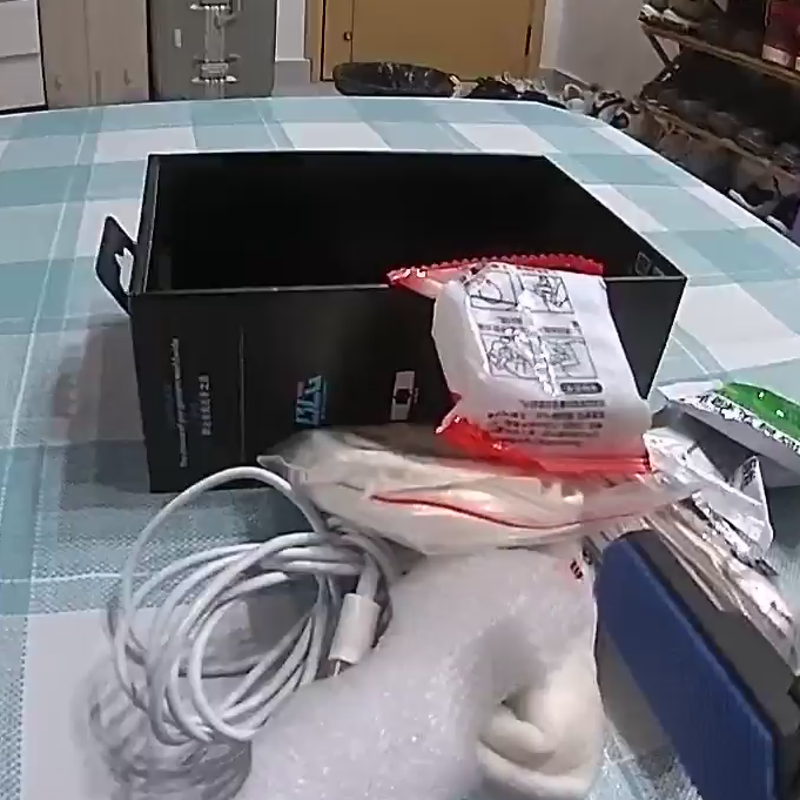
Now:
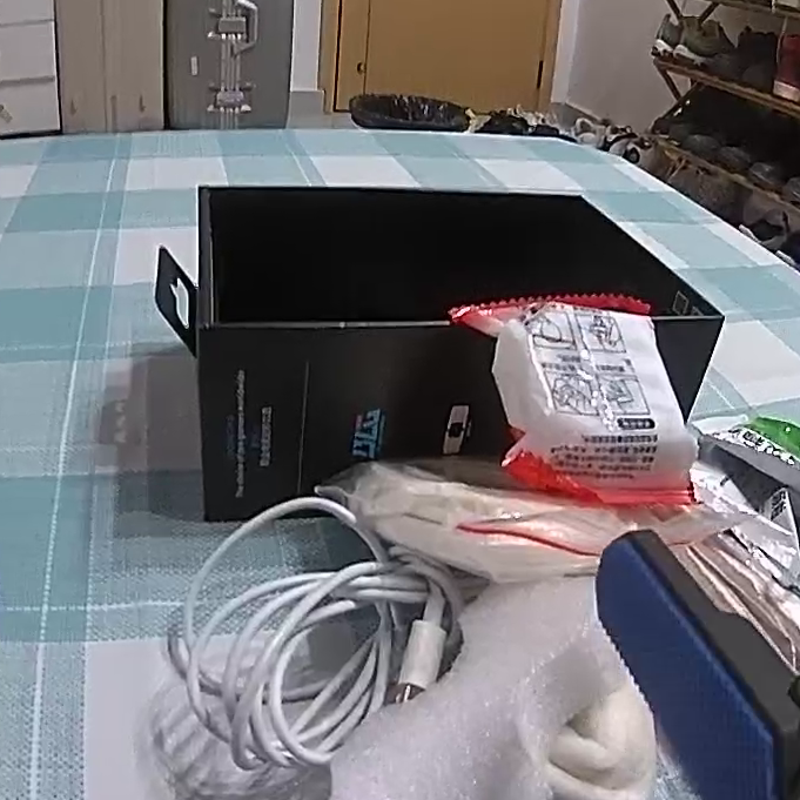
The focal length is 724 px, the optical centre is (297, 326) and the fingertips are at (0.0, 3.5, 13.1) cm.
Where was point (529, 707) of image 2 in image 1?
[454, 686]
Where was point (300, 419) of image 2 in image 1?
[239, 387]
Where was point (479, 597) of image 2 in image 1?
[412, 570]
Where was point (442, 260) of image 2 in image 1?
[397, 223]
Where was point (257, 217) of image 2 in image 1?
[206, 184]
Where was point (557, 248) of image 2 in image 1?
[523, 211]
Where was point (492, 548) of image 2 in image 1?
[417, 518]
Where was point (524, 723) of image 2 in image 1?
[448, 702]
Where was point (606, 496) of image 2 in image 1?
[550, 464]
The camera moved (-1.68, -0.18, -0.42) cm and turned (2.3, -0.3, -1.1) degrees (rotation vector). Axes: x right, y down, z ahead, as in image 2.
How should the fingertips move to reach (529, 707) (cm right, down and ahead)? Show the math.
Same point in image 1: (454, 686)
Lens distortion: too large to triangulate
Depth by eye ~ 12.4 cm
Right of the camera ~ 4.6 cm
Down from the camera ~ 7.6 cm
From the fingertips = (right, down, depth) - fingertips = (4.6, 7.6, 12.4) - (0.0, 3.5, 13.1) = (4.6, 4.1, -0.7) cm
Between the fingers? no
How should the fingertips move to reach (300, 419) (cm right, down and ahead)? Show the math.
Same point in image 1: (239, 387)
Lens distortion: small
Without the rotation = (239, 387) rotated by (-2.3, 0.3, 1.1) degrees = (241, 415)
Disparity in x = 241 - 300 = -59 px
Pixels from centre = 241 - 297 = -56 px
Depth = (focal length * move right - pixels from centre * move ahead) / disparity = (724 * (-1.68) - (-56) * (-0.42)) / (-59) = (-1216.32 - 23.52) / (-59) = -1239.84 / (-59) = 21.0 cm
Right of the camera = (x - centre x) * depth / focal length = (300 - 297) * 21.0 / 724 = 0.1 cm
Down from the camera = (y - centre y) * depth / focal length = (419 - 326) * 21.0 / 724 = 2.7 cm
From the fingertips = (right, down, depth) - fingertips = (0.1, 2.7, 21.0) - (0.0, 3.5, 13.1) = (0.1, -0.8, 7.9) cm
Between the fingers? no
